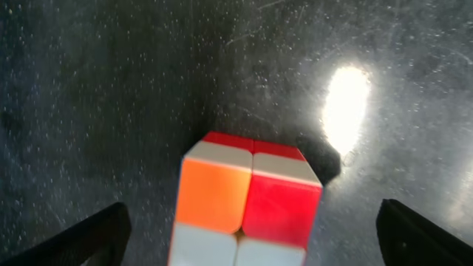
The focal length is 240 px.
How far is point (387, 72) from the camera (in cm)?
12.2
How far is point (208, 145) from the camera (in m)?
0.10
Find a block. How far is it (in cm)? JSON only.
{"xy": [216, 169], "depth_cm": 8.5}
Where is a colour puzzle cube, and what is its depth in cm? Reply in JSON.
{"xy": [250, 185], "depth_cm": 8.5}
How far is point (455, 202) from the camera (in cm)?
13.0
